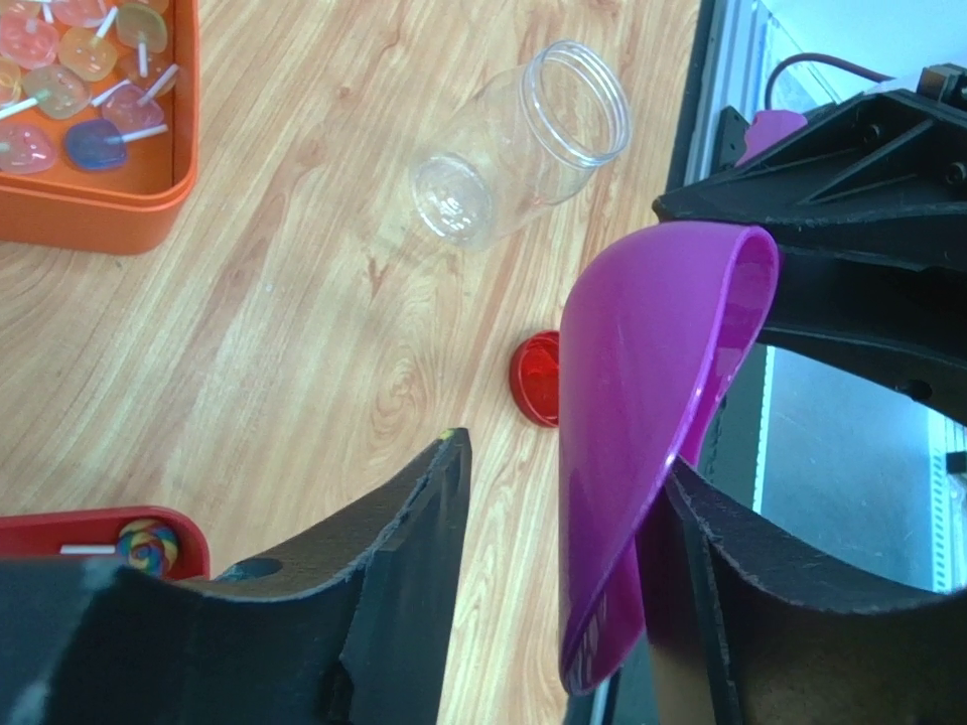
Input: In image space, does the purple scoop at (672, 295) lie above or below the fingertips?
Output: above
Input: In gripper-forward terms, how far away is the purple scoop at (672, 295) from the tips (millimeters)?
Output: 17 millimeters
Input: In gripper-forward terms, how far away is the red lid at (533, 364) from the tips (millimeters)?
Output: 194 millimeters
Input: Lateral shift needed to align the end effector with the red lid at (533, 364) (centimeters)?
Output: left 1.4 centimeters
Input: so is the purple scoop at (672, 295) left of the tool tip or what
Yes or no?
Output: no
